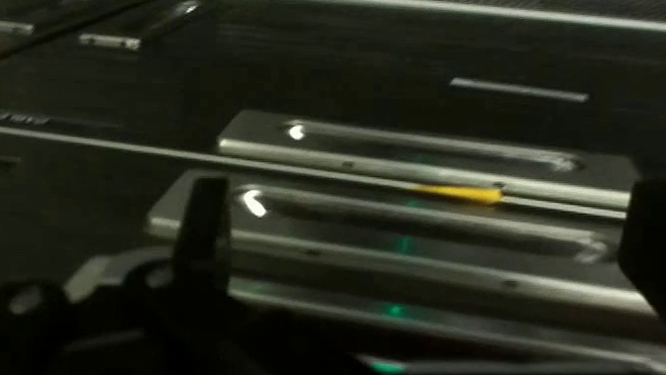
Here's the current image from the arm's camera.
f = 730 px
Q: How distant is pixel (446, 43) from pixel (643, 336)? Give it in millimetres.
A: 428 millimetres.
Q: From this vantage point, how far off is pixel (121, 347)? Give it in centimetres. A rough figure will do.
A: 11 centimetres.
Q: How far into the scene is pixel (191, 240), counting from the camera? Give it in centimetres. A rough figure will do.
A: 13 centimetres.
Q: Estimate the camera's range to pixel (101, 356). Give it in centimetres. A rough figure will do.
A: 11 centimetres.
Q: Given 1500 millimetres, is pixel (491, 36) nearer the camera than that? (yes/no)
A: Yes.
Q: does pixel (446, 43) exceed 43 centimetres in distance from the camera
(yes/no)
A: Yes.
